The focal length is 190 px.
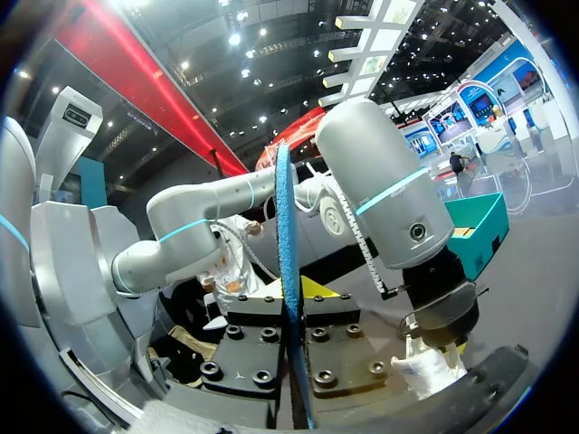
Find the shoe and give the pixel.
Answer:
(425, 371)

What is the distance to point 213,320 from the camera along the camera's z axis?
2.025 m

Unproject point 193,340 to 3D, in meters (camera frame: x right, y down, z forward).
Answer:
(-0.937, 1.234, 1.291)

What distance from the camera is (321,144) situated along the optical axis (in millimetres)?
206

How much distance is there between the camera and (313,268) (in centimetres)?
263.2

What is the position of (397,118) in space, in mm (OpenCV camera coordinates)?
(4384, -3774, 6624)

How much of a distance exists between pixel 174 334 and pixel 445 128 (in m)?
8.972

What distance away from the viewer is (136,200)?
5.396m

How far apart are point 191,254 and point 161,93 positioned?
530.3cm

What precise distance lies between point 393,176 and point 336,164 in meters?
0.062

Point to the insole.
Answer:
(285, 235)

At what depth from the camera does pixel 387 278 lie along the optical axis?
675 mm

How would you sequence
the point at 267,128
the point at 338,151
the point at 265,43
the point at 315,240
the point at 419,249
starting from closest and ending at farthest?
the point at 419,249, the point at 338,151, the point at 315,240, the point at 265,43, the point at 267,128

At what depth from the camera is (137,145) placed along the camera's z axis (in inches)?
169.54

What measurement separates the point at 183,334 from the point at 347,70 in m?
7.796

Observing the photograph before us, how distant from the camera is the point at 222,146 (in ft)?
19.995

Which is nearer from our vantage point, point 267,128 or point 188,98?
point 188,98

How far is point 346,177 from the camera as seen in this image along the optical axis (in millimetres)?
189

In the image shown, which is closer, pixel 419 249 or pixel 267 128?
pixel 419 249
